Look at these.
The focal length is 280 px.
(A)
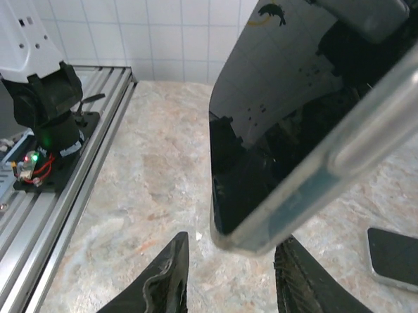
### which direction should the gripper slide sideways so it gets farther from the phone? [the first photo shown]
left

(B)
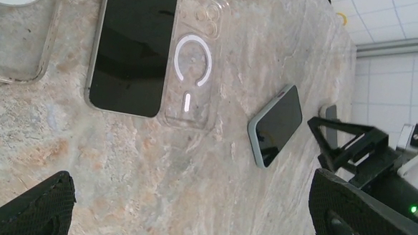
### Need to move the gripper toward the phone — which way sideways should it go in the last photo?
left

